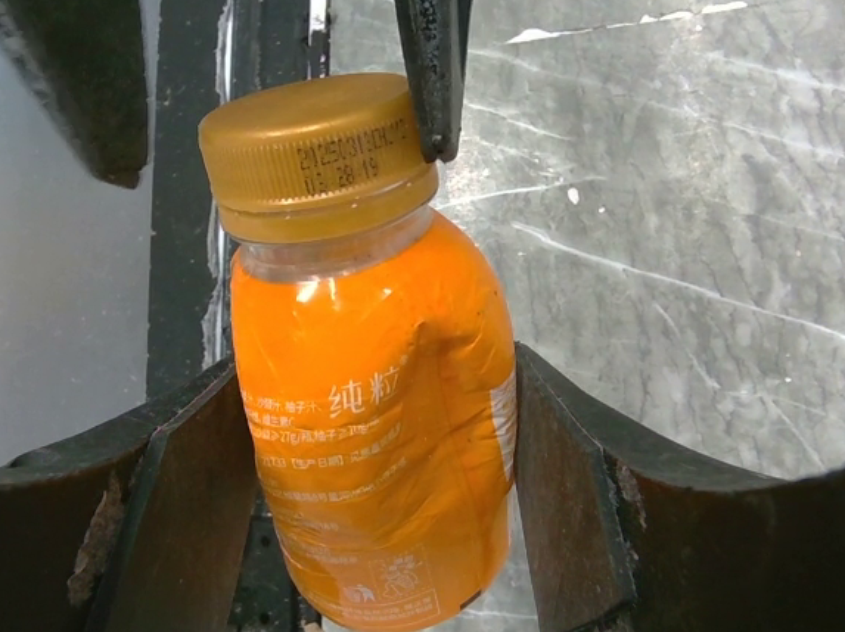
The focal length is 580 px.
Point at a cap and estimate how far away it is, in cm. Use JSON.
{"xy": [310, 161], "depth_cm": 8.5}
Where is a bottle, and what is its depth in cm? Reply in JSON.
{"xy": [375, 345], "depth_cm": 9.4}
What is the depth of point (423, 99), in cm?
8.6
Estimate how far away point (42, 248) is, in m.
0.387
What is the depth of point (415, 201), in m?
0.096
